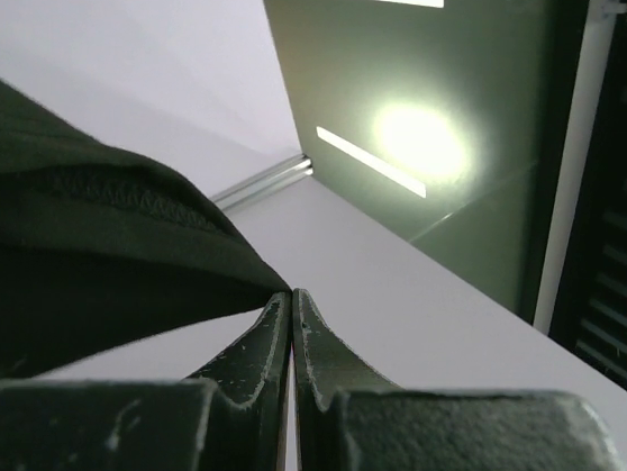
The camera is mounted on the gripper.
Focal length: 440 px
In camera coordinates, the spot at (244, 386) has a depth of 3 in.
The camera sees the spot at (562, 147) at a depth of 58 in.
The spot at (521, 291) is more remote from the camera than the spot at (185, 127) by 49 in.
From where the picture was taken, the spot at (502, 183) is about 57 in away.
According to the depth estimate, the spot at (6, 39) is 20 in from the camera.
